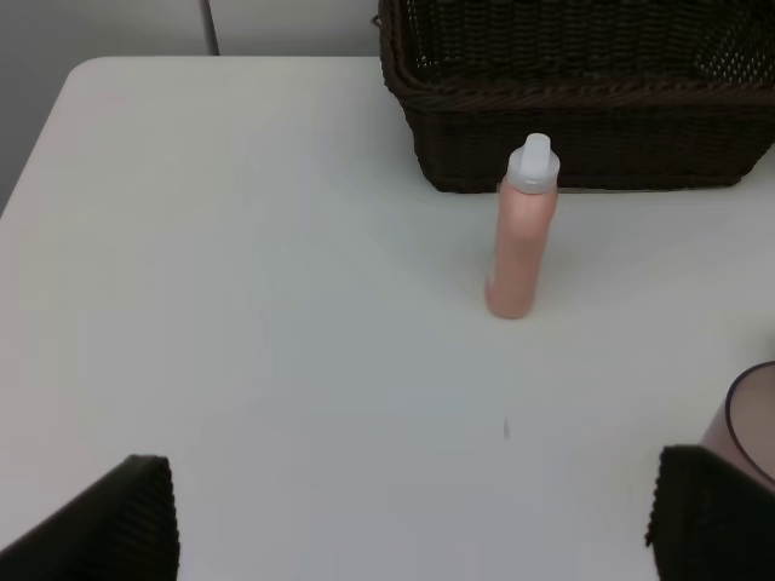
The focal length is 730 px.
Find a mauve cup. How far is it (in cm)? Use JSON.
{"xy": [744, 453], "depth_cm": 28.4}
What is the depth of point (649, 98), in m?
0.457
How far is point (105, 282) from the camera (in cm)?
48.5
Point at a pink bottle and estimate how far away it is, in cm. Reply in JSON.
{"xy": [528, 187], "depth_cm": 39.2}
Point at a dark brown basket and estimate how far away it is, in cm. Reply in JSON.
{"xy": [649, 93], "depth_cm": 45.7}
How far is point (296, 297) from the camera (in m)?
0.479
